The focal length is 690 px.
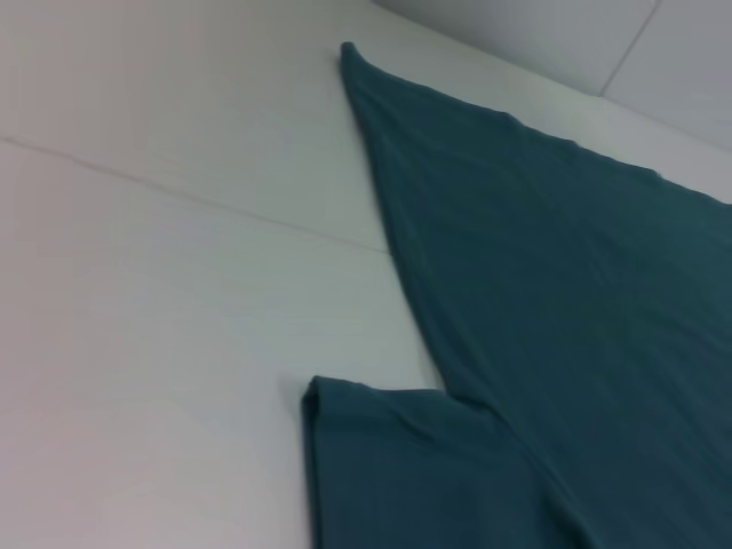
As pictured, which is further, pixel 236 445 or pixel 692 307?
pixel 692 307

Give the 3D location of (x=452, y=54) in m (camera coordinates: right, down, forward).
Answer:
(0.112, -0.270, 0.839)

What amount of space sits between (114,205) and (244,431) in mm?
135

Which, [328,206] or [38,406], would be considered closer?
[38,406]

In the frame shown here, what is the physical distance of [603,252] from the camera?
526 millimetres

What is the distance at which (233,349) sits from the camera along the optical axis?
10.92 inches

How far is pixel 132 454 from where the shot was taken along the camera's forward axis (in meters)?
0.220

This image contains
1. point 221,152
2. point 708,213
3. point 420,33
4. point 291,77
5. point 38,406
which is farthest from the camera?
point 420,33

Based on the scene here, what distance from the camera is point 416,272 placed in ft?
1.261

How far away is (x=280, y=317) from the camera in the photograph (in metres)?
0.305

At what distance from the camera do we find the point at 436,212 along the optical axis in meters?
0.456

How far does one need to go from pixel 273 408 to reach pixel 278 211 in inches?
5.72

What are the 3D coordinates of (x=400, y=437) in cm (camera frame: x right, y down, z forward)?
(1.7, 6.2, 27.4)

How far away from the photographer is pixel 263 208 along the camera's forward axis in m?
0.373

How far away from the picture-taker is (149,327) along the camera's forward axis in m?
0.268

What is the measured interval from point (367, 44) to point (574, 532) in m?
0.565

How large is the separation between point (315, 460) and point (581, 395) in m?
0.165

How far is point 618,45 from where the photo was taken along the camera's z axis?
968mm

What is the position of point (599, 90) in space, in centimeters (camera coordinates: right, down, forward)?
(34.5, -27.0, 100.5)

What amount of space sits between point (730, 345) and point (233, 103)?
14.78 inches

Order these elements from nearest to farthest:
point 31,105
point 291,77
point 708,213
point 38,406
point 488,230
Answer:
1. point 38,406
2. point 31,105
3. point 488,230
4. point 291,77
5. point 708,213

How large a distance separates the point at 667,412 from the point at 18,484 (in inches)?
12.41

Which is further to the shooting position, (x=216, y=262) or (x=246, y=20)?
(x=246, y=20)
